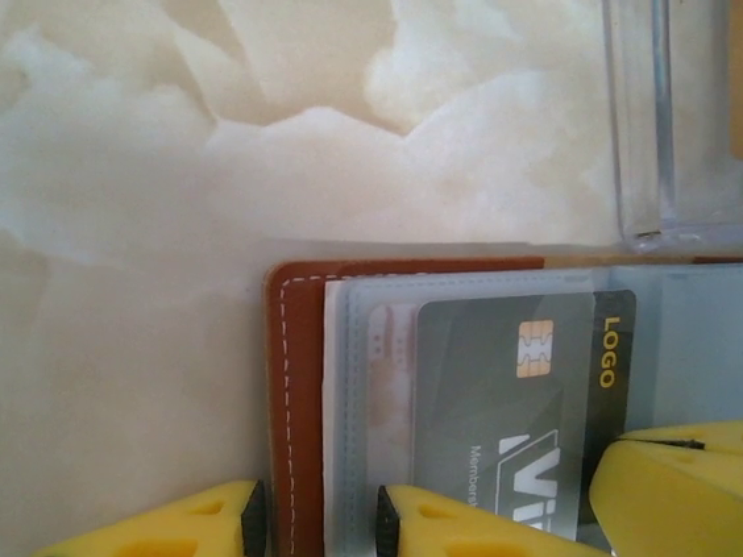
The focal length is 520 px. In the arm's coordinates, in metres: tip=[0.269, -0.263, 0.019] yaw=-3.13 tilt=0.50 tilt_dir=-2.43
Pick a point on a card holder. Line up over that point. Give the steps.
Card holder: at (298, 435)
Where the gripper would land: (322, 508)
Offset right in the image ≈ -0.005 m
Offset up in the image ≈ 0.015 m
Image right, in the arm's axes = (cos(yaw), sin(yaw)) = (cos(-3.13), sin(-3.13)) = (-1.000, -0.012)
Image up, in the arm's axes = (-sin(yaw), cos(yaw)) = (0.012, -1.000)
Move = offset right · image right + offset up · image up = -0.005 · (-1.000, -0.012) + 0.015 · (0.012, -1.000) = (0.005, -0.015) m
New position = tip + move = (0.269, -0.263) + (0.005, -0.015) = (0.274, -0.278) m
Length of the move = √(0.005² + (-0.015)²) = 0.016 m
Lined up to begin with (within 0.02 m)? 0.016 < 0.02, so yes
